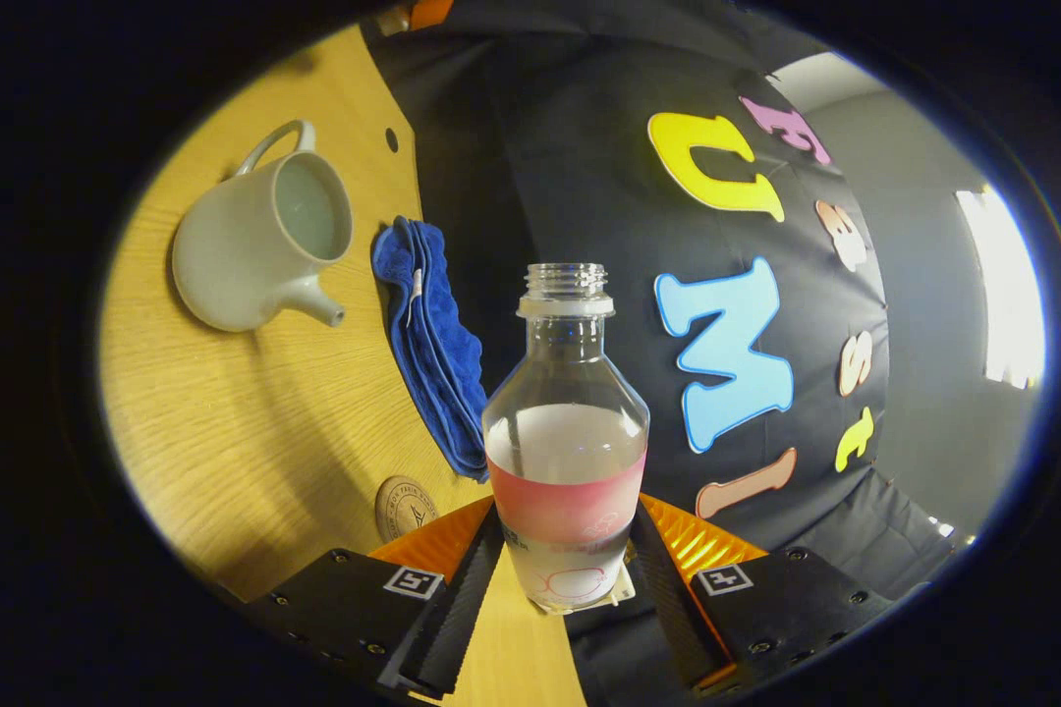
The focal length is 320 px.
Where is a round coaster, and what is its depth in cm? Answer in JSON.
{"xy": [404, 504], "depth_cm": 18.5}
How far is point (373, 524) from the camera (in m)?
0.153
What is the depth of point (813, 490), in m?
0.687
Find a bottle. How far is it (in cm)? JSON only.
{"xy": [566, 418], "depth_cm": 9.0}
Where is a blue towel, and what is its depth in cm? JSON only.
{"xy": [434, 347], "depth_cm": 28.8}
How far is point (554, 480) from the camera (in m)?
0.086
